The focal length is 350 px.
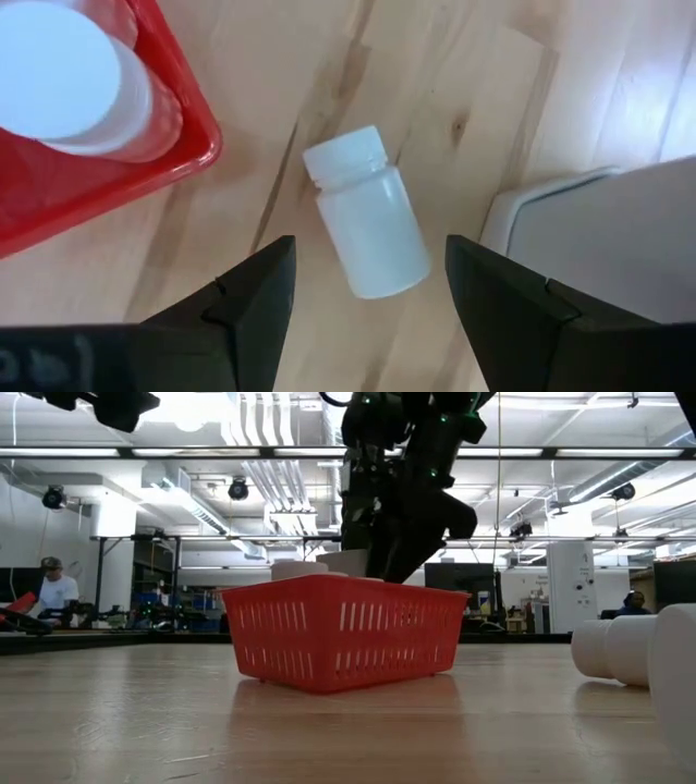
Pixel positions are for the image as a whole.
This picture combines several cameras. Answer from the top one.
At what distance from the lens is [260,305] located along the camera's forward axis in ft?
0.240

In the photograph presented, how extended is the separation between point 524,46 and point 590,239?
5.18 inches

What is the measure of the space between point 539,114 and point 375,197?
0.129 m

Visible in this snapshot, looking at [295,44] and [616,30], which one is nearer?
[295,44]

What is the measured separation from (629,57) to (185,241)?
11.08 inches

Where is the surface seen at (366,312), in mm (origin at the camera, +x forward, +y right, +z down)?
(186, 11, 63)

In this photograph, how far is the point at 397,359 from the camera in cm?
19.1

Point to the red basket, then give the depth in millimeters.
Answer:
(65, 185), 153 millimeters

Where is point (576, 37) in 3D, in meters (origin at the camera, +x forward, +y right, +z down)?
(0.212, 0.140, -0.094)

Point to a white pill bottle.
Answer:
(368, 227)

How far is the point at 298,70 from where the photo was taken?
0.176 metres

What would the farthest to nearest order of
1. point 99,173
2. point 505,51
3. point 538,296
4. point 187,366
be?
point 505,51, point 99,173, point 538,296, point 187,366

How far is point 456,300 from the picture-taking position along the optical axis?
10.0cm

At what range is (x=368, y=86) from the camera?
18.4cm

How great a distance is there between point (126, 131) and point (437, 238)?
0.152 meters

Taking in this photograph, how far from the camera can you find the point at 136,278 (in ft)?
0.529

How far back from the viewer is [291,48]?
175mm

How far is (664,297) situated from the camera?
0.293 ft

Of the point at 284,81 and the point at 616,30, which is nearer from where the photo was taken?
the point at 284,81
